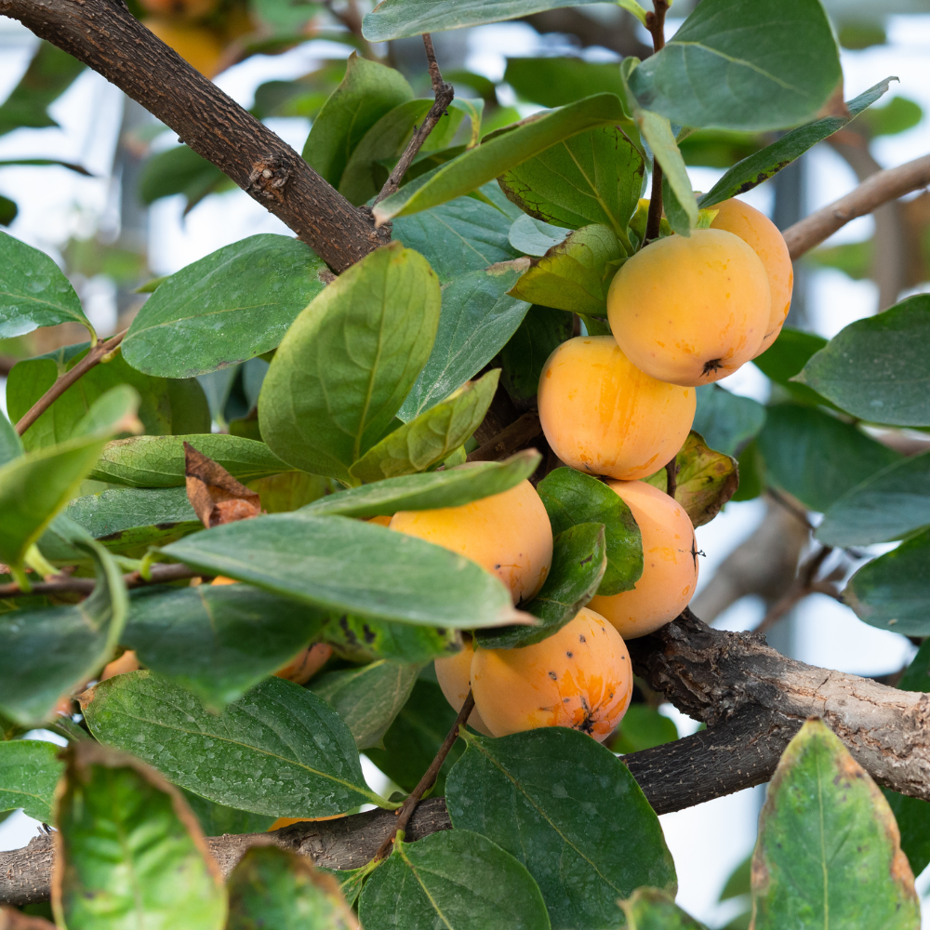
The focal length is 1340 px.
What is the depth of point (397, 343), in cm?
49.9
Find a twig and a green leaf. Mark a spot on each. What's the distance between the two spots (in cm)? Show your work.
Twig: at (425, 126), depth ≈ 62.1 cm
Green leaf: at (340, 575), depth ≈ 41.2 cm
Gap across the image ≈ 19.2 cm
Depth gap = 62.1 − 41.2 = 20.9 cm
Distance = √(gap across the image² + depth gap²) = √(19.2² + 20.9²) = 28.4 cm
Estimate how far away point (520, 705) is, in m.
0.551
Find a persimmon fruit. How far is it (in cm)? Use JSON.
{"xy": [610, 410], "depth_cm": 56.1}
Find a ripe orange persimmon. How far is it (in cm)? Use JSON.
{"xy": [691, 307], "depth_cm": 52.2}
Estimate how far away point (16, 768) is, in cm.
58.9
